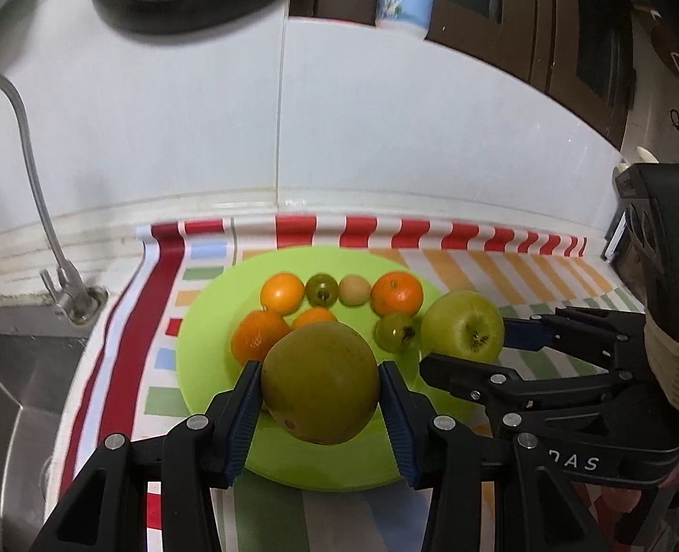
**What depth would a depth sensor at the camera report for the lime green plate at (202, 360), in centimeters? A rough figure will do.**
17cm

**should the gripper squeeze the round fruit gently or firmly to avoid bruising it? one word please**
gently

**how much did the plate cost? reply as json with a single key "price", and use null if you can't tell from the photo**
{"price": null}

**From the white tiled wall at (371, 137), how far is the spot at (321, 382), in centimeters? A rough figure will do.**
27cm

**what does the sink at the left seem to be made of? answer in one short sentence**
it looks like it's made of stainless steel.

